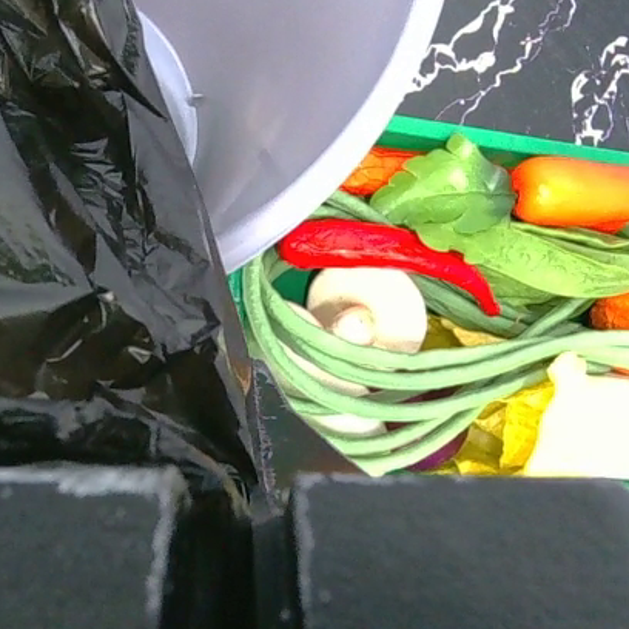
Operator: In photo terms, if a rope tied to the leaf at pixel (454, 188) is pulled leftwards, does the leaf move away from the centre or toward the centre?
Robot: Toward the centre
Operator: If I drag the leaf straight toward the carrot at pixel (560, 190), which way does it move in the image, left or right?
Robot: Right
